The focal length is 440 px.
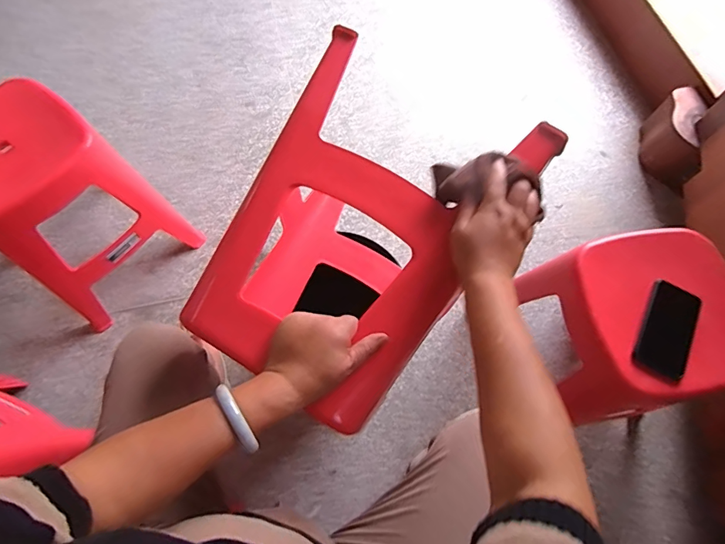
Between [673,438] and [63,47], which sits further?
[63,47]

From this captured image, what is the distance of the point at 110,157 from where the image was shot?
0.904m

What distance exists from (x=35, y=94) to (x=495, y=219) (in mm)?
913

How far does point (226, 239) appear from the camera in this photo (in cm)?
57.9

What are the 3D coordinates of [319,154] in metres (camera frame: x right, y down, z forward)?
(-0.056, -0.156, 0.567)

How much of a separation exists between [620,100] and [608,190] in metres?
0.391

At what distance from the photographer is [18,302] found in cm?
118.7

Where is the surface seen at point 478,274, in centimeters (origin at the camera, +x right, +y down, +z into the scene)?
(12.9, 0.2, 48.6)

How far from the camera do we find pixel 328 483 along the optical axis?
1055 mm

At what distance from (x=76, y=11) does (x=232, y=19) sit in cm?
58.2

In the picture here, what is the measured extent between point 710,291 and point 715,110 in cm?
75.9

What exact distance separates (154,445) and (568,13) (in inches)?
76.45

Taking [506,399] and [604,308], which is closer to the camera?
[506,399]

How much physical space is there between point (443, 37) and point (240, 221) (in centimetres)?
135.6

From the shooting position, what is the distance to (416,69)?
1.525 meters

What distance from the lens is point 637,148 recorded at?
1430mm

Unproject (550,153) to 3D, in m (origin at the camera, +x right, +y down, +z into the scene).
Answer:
(0.248, -0.157, 0.570)

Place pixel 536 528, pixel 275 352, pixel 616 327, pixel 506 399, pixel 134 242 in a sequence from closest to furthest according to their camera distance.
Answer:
pixel 536 528 → pixel 506 399 → pixel 275 352 → pixel 616 327 → pixel 134 242

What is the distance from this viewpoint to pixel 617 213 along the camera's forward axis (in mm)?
1337

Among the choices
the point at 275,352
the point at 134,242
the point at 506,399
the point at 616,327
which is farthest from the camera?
the point at 134,242

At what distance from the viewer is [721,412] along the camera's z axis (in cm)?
102.6

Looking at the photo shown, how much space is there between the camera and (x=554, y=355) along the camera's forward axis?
1193mm

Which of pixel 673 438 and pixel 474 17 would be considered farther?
pixel 474 17
